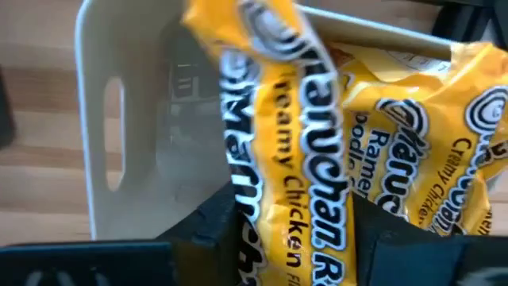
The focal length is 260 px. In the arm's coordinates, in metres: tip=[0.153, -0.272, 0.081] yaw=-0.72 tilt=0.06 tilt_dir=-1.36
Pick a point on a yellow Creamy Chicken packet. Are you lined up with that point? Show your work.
Yellow Creamy Chicken packet: pixel (278, 159)
Spot straight below the gripper: (283, 187)
Gap right in the picture ≈ -0.007 m
Gap up in the picture ≈ 0.027 m
Picture right, in the arm's axes = (cos(yaw), sin(yaw)) = (cos(-0.72), sin(-0.72)) = (0.752, -0.659)
Picture up, in the arm's axes = (-sin(yaw), cos(yaw)) = (0.659, 0.752)
Move = gap right × picture right + gap up × picture up = -0.007 × (0.752, -0.659) + 0.027 × (0.659, 0.752) = (0.013, 0.025) m
Target = tip + move = (0.153, -0.272) + (0.013, 0.025) = (0.166, -0.247) m
Length of the move = √(0.013² + 0.025²) = 0.028 m
Lined up (within 0.02 m)? 0.028 ≥ 0.02, so no
